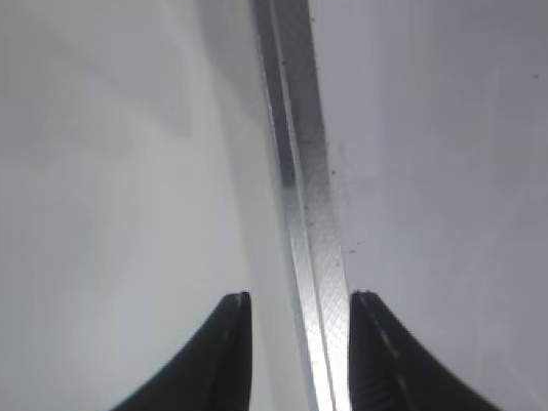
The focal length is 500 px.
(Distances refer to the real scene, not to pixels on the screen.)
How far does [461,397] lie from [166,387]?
0.145 ft

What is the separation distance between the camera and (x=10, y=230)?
0.612 ft

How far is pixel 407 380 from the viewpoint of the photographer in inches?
3.11

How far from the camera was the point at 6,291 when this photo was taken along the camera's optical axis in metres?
0.193

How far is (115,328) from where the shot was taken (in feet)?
0.644

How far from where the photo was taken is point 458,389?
0.259ft

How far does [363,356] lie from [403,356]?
1.5 centimetres

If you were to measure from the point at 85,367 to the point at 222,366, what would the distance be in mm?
137

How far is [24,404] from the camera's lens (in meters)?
0.205

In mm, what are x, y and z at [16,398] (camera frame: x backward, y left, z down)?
(-205, 101, 76)

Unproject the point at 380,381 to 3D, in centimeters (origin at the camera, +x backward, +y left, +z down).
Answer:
(-8.6, -1.8, 3.0)

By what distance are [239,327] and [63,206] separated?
11.2cm

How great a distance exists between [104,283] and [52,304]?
0.021m

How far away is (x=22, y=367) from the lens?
201 millimetres

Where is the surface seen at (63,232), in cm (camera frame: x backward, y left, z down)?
(-18.7, 7.6, 1.0)

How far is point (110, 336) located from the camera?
197 millimetres

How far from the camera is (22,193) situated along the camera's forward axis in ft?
0.600
